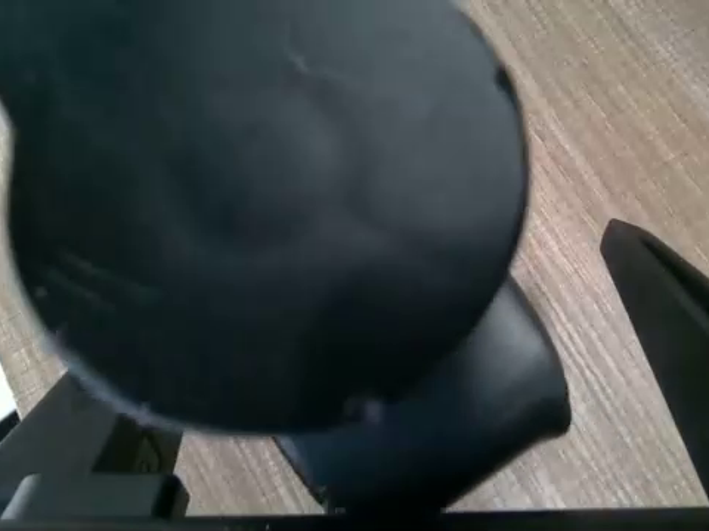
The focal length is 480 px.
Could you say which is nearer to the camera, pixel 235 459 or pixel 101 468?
pixel 101 468

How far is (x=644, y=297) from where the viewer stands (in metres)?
0.10

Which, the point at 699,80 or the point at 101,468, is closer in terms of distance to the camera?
the point at 101,468

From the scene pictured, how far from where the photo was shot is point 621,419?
145mm

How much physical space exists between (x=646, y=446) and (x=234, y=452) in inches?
5.01

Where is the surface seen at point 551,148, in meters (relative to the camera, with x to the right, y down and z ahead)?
(0.070, -0.042, 0.169)

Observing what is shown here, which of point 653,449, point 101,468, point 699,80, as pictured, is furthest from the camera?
point 699,80

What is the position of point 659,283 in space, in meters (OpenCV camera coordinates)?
(0.059, 0.004, 0.090)

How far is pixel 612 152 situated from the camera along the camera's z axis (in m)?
0.17

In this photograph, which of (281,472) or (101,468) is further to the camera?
(281,472)

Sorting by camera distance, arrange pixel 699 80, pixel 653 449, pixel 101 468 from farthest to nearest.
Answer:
1. pixel 699 80
2. pixel 653 449
3. pixel 101 468

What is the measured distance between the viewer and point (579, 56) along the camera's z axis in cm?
17.8

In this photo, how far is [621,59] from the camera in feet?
0.58

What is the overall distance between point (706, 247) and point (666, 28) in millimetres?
90

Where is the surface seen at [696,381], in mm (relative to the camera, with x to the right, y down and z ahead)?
(59, 20, 80)

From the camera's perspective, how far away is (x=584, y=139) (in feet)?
0.55

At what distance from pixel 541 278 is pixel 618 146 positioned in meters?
0.06

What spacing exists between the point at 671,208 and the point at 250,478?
0.543 ft

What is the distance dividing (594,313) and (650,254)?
0.203 ft

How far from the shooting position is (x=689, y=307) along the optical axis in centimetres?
8.1

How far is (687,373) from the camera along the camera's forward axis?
0.08 m

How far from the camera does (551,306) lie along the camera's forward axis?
0.509 feet

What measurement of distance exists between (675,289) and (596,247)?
0.08 metres
